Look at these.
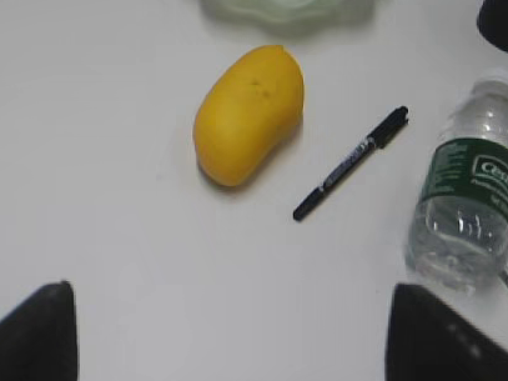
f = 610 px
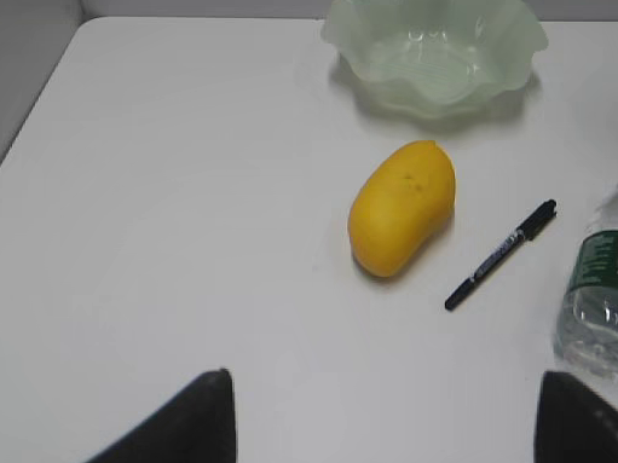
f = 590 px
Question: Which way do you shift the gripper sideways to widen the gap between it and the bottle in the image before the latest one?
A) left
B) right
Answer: A) left

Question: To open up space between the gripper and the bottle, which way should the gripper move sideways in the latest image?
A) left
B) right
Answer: A) left

